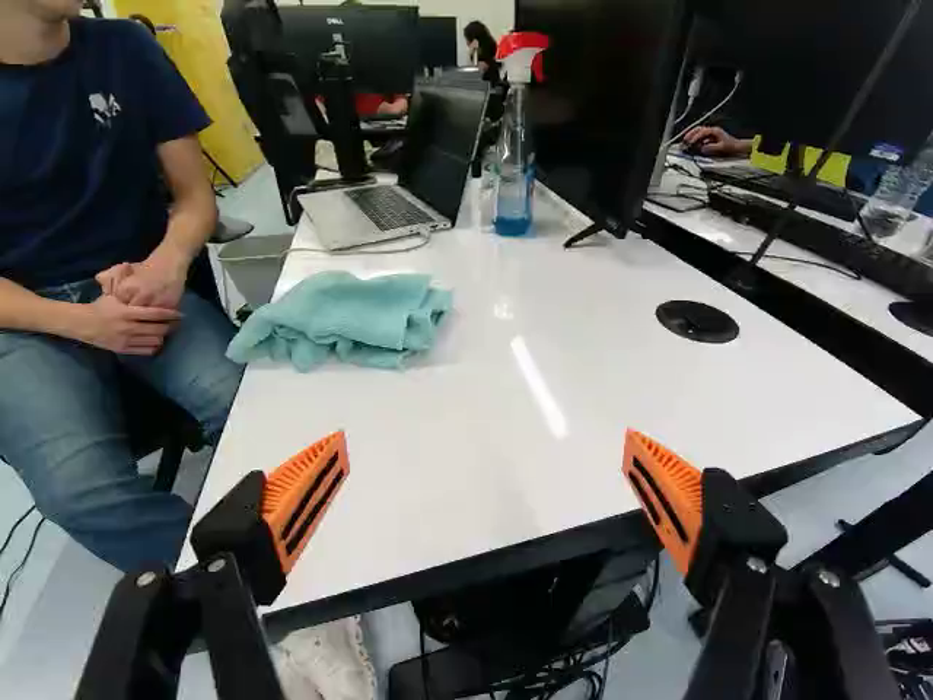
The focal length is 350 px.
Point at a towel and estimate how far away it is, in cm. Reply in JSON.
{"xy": [343, 320], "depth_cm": 33.3}
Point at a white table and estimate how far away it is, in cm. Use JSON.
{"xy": [583, 422], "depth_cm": 28.9}
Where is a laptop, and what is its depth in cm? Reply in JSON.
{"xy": [385, 199], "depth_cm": 72.0}
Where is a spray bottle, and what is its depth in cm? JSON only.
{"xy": [510, 137], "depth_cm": 53.0}
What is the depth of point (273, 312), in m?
0.321
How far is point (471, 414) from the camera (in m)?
0.294
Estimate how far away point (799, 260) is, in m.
0.510
